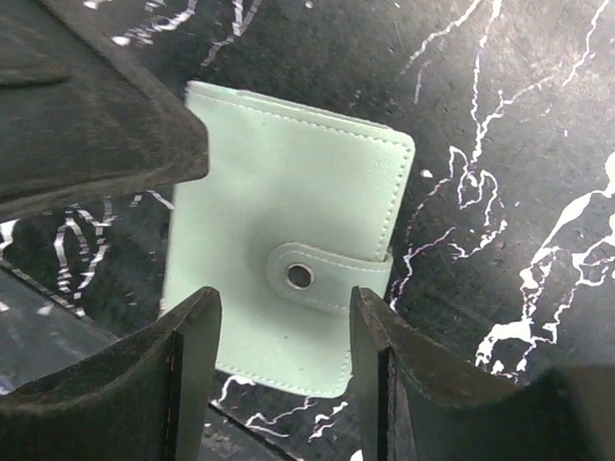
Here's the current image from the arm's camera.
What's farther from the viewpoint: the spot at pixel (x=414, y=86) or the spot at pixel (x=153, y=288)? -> The spot at pixel (x=153, y=288).
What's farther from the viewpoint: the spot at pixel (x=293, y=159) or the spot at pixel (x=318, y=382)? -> The spot at pixel (x=318, y=382).
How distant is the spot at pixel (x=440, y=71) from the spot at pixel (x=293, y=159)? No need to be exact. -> 5 cm.
